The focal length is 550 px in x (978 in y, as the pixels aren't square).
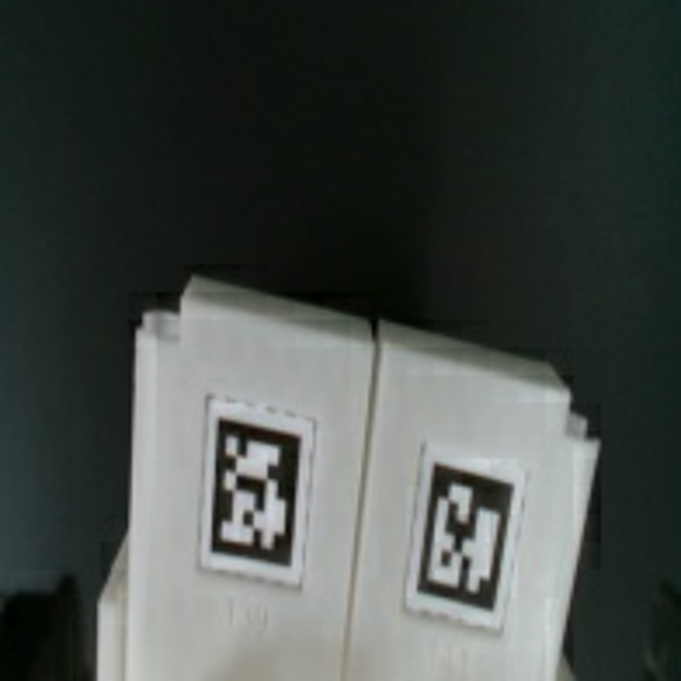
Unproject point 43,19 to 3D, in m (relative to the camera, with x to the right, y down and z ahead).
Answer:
(-0.090, -0.055, 0.166)

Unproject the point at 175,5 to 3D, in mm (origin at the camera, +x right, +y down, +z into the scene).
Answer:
(-51, -58, 168)

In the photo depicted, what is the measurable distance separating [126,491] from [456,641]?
0.12 metres

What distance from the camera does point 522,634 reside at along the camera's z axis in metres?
0.14

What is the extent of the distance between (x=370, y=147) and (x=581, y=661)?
13.5cm

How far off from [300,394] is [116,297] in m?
0.09

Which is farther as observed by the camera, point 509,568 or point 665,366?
point 665,366

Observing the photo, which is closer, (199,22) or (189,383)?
(189,383)

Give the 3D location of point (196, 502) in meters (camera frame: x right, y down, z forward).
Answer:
(-0.034, 0.021, 0.129)

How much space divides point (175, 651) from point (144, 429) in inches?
1.31

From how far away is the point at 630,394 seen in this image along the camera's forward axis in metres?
0.20

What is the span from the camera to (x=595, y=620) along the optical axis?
207mm

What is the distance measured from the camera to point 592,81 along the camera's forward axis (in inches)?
7.02

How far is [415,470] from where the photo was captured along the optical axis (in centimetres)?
13.0

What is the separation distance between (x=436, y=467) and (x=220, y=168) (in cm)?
9.1

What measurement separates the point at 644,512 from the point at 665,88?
3.30 inches

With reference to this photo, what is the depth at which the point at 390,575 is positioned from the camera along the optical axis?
0.13m

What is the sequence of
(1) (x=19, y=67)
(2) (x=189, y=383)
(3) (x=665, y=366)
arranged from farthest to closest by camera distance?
(3) (x=665, y=366)
(1) (x=19, y=67)
(2) (x=189, y=383)

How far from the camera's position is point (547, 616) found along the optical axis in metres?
0.14

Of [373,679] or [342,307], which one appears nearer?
[373,679]

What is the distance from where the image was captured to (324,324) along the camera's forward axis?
126mm

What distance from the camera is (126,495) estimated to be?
0.626ft

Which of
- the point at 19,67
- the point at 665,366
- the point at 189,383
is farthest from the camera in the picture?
the point at 665,366
